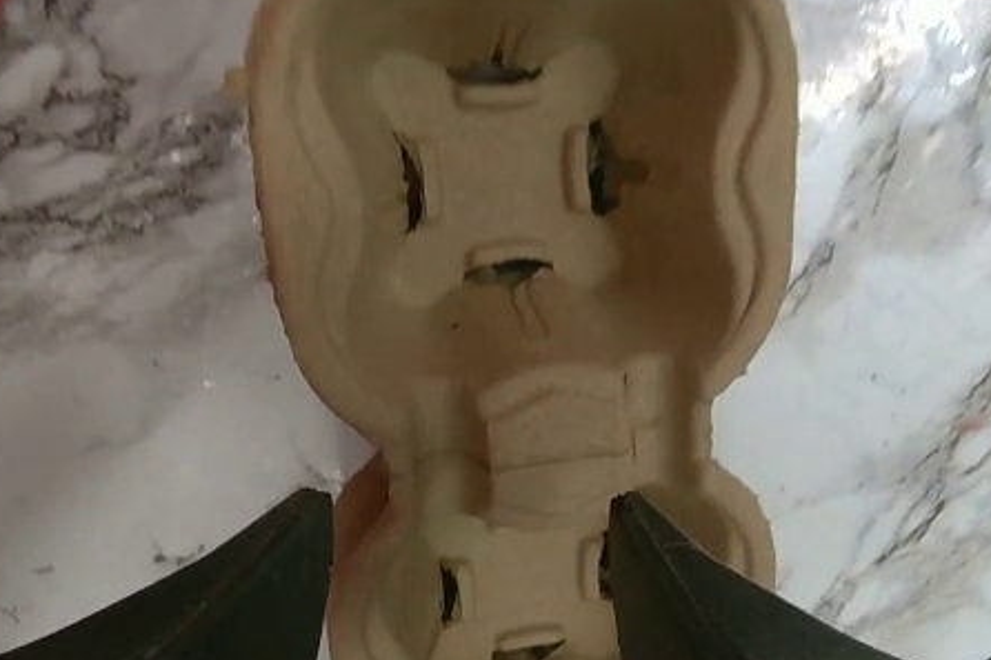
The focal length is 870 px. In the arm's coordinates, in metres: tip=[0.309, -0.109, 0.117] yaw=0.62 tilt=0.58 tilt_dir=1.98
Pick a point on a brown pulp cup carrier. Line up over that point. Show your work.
Brown pulp cup carrier: pixel (523, 94)
Spot straight below the gripper: (452, 429)
Offset right in the picture ~ 0.020 m
Offset up in the picture ~ 0.068 m
Picture right, in the arm's axes = (cos(yaw), sin(yaw)) = (cos(0.62), sin(0.62)) = (0.814, 0.581)
Picture up, in the arm's axes = (-sin(yaw), cos(yaw)) = (-0.581, 0.814)
Move = offset right * picture right + offset up * picture up = 0.020 * (0.814, 0.581) + 0.068 * (-0.581, 0.814) = (-0.023, 0.067) m
New position = tip + move = (0.309, -0.109) + (-0.023, 0.067) = (0.286, -0.042) m
Distance to move = sqrt((-0.023)**2 + 0.067**2) = 0.071 m
Lined up before moving (within 0.02 m)? 0.071 >= 0.02, so no
